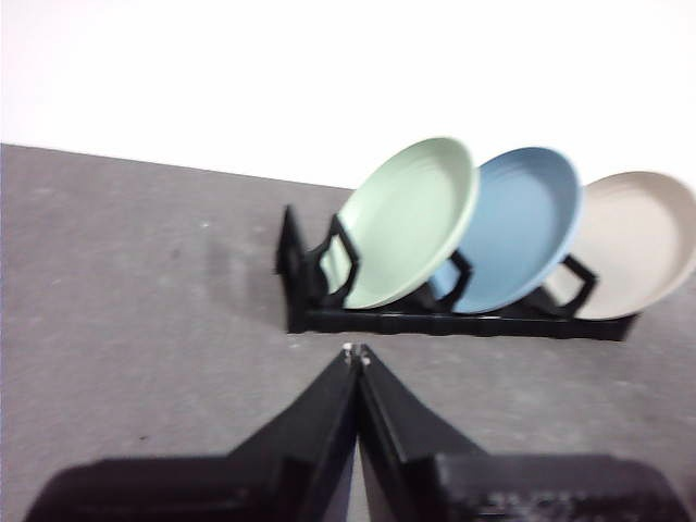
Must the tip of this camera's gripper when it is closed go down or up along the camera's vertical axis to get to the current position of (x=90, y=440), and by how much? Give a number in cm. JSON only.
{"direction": "down", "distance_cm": 8.7}

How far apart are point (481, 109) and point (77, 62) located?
61.5 centimetres

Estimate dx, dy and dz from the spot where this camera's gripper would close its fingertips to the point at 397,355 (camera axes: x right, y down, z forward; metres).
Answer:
(0.039, 0.061, 0.333)

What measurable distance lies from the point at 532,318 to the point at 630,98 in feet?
1.848

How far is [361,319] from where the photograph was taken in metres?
0.481

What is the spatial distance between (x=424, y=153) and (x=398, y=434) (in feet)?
1.549

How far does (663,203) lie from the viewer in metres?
0.574

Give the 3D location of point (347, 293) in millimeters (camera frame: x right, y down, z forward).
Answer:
(-8, 31, 487)

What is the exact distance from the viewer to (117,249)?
0.522 metres

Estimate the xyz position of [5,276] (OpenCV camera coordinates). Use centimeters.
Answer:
(-31.1, 1.3, 44.0)

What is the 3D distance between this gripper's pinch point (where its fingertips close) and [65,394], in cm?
29.5

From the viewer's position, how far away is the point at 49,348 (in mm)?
375

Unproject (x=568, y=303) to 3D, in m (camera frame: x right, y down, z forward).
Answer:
(0.237, 0.047, 0.555)

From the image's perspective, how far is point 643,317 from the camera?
0.647 m

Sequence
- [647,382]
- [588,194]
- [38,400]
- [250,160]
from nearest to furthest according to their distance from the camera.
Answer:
[38,400] < [647,382] < [588,194] < [250,160]

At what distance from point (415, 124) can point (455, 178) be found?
38.9cm

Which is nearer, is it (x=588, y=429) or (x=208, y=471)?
(x=208, y=471)

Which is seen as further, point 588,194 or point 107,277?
point 588,194

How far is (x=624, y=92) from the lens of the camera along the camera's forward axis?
0.865m

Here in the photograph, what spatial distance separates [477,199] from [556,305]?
6.01 inches

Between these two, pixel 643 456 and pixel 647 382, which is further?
pixel 647 382

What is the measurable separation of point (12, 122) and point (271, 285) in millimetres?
474

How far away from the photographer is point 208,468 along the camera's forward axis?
0.056 m

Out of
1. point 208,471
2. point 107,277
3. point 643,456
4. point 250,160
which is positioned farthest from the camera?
point 250,160

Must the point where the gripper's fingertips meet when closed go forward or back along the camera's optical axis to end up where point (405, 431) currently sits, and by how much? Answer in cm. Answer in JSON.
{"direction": "back", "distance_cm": 4.7}

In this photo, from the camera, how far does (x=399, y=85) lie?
79.3 cm

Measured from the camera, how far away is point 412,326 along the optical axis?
49.9 cm
